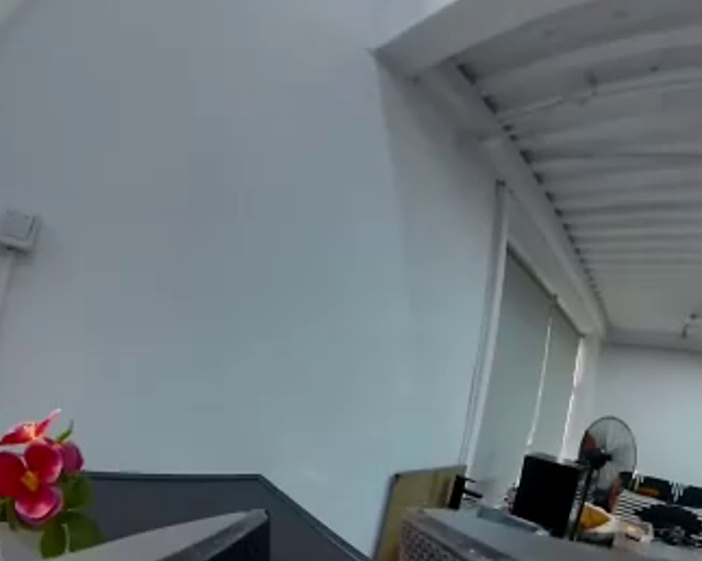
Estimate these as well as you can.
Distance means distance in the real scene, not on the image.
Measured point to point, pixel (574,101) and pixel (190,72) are 173 centimetres apart.
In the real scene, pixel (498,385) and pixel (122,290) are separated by 239 centimetres, point to point.
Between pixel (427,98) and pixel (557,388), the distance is 350 centimetres.
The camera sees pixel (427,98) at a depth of 154 centimetres.
